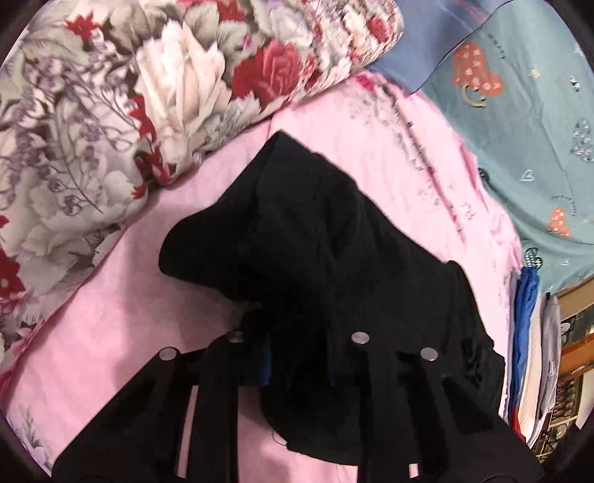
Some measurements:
- d(the surface at (211, 279), the surface at (146, 273)): 4 cm.
- the surface at (261, 201) depth (from camera): 13 cm.
- depth to the surface at (211, 279): 11 cm.
- sensor-to-surface at (146, 273) distance: 10 cm.
